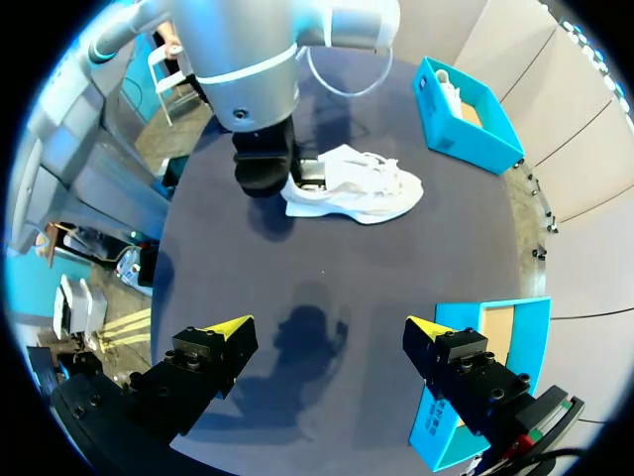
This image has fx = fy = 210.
Q: distance between the surface at (443, 240) and the surface at (242, 79)?
0.470 metres
I'm checking: the surface at (236, 80) further than 0.2 metres from the camera?
No
Can you tell me whether the surface at (443, 240) or the surface at (243, 138) is closer to the camera?
The surface at (243, 138)
Give the 3D distance separating the surface at (236, 80) and the surface at (243, 138).
0.097 metres
Depth of the surface at (242, 79) from the viewer?
0.118 metres
